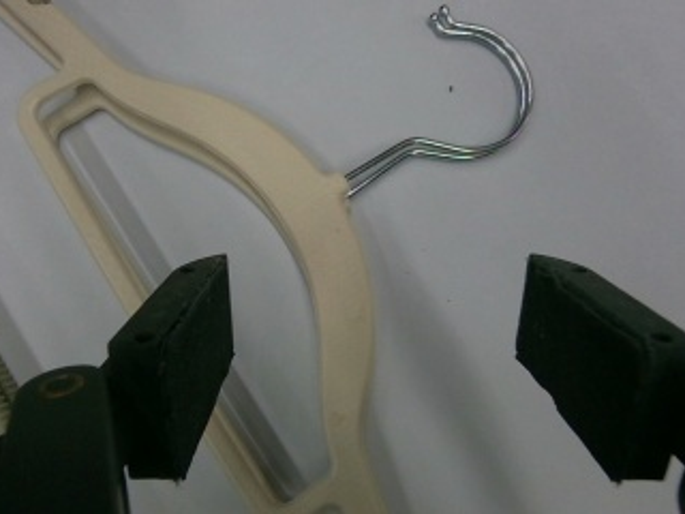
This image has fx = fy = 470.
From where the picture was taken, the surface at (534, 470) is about 5.8 in away.
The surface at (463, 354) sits 5.9 in from the camera.
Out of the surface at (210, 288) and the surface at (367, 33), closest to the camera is the surface at (210, 288).
